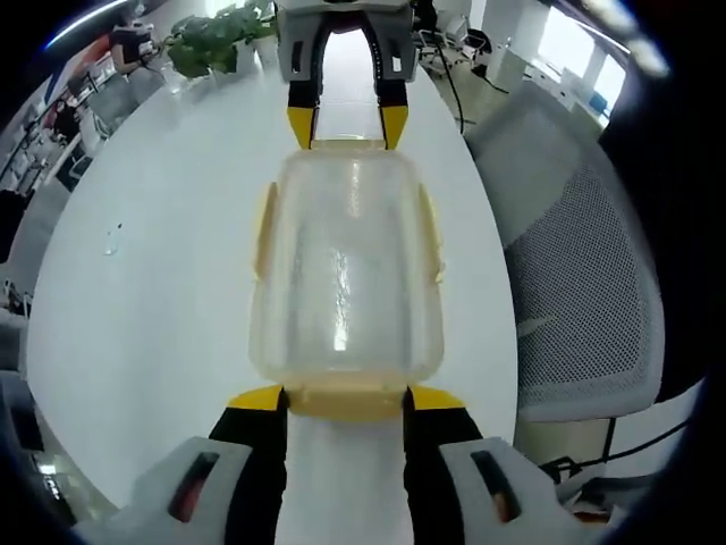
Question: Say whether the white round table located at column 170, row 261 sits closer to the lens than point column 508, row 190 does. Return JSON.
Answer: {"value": true}

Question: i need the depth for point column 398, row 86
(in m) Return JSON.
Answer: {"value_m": 0.136}

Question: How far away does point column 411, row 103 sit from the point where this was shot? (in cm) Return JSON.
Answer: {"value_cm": 37.6}

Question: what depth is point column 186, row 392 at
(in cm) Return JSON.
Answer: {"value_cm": 18.3}

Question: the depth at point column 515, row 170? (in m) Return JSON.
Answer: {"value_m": 0.268}

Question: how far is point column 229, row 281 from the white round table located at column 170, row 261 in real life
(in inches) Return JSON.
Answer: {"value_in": 4.1}

